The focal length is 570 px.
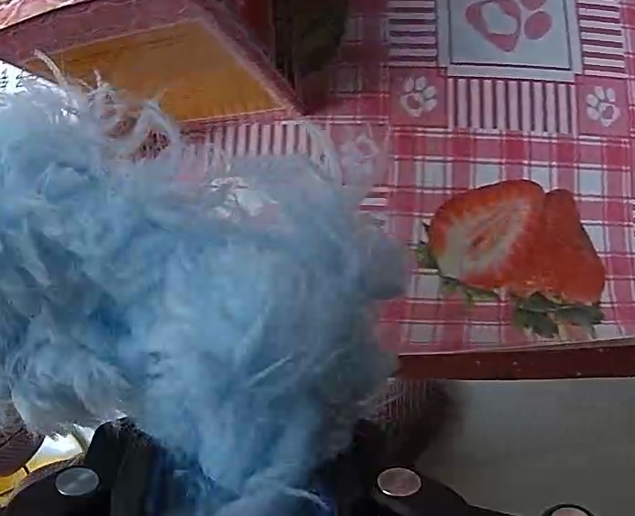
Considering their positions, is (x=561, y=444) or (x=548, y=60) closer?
(x=548, y=60)

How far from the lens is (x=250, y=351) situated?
3.07 inches

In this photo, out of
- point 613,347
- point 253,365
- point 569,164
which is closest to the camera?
point 253,365

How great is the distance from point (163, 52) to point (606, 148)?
205mm

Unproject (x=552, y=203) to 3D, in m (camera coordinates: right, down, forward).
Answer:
(0.111, -0.024, 0.248)

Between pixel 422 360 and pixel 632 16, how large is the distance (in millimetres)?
203

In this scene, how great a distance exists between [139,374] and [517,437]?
828 mm

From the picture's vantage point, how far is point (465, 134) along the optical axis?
25.7 cm

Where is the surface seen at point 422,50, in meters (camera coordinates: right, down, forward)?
(0.054, -0.100, 0.260)

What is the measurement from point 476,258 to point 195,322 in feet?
0.629

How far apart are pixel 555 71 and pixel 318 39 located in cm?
12.0

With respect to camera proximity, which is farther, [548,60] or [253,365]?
[548,60]

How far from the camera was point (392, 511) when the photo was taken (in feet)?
0.250

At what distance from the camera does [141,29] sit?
0.149 meters

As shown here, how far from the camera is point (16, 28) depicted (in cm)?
13.5

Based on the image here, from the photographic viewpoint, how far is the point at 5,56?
15.0 cm

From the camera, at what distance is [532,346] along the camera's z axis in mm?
211

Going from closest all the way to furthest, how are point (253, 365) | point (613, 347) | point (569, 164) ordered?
1. point (253, 365)
2. point (613, 347)
3. point (569, 164)

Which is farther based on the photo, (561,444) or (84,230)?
(561,444)

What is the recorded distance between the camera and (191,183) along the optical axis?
3.47 inches

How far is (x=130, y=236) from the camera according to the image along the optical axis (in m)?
0.085

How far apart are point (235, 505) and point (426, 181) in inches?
8.11

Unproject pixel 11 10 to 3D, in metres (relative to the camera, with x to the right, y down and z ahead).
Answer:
(-0.086, -0.071, 0.132)
